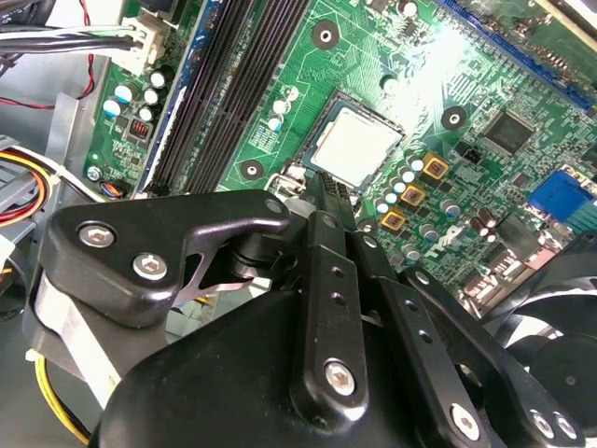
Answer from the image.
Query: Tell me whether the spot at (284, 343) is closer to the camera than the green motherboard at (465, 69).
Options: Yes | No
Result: Yes
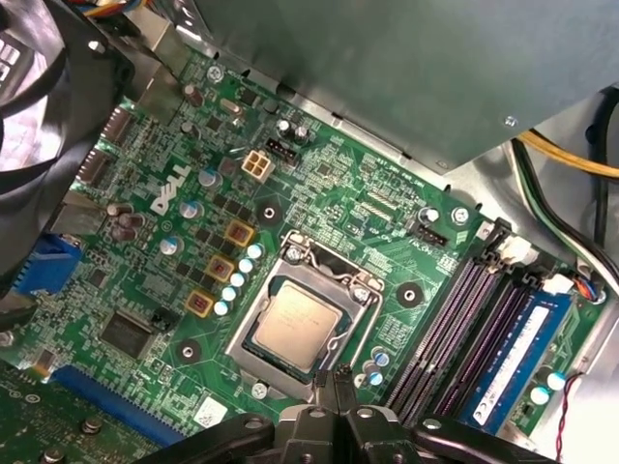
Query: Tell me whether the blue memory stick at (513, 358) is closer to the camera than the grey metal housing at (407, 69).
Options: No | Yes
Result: No
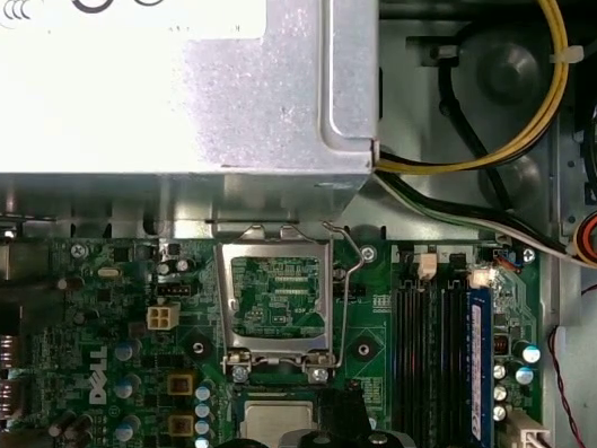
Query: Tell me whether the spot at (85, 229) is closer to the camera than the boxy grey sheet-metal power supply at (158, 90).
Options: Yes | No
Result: No
